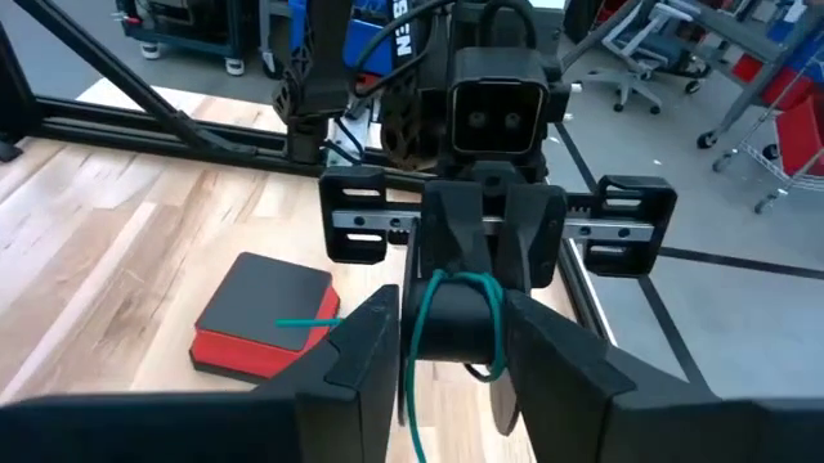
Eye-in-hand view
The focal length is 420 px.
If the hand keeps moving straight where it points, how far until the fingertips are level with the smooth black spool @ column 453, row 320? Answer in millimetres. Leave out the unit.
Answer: 14
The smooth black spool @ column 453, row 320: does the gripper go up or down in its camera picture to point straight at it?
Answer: down
